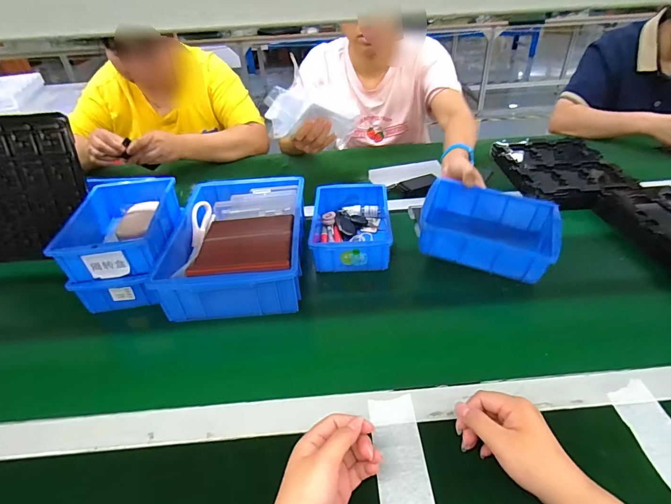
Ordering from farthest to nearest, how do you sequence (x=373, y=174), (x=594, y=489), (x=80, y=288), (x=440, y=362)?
1. (x=373, y=174)
2. (x=440, y=362)
3. (x=80, y=288)
4. (x=594, y=489)

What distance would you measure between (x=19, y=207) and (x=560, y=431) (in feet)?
2.928

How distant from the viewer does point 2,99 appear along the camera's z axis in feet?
5.197

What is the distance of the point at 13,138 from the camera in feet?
2.177

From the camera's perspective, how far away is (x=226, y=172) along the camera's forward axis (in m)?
1.014

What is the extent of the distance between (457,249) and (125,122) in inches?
39.78

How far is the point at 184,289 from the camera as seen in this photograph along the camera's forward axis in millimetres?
534

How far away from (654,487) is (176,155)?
3.295 feet

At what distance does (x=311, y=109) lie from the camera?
746 mm

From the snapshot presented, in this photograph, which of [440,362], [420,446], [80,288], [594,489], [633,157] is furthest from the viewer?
[633,157]

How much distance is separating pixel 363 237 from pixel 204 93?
2.469 ft

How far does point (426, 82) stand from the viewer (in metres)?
0.990

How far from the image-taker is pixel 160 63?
3.291ft

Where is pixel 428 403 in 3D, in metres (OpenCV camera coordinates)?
(0.108, 0.175, 0.432)

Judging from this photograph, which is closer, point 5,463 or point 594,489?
point 594,489

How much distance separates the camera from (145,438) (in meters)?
0.420

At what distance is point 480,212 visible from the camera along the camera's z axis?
2.152 feet

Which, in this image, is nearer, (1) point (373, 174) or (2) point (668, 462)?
(2) point (668, 462)

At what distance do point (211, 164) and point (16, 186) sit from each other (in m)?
0.425

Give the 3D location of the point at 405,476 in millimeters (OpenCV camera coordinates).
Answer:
(71, 223, 373)

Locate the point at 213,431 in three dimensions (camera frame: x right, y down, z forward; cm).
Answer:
(-13.5, 19.9, 42.7)

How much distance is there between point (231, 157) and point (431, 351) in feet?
2.304

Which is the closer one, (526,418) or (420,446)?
(526,418)
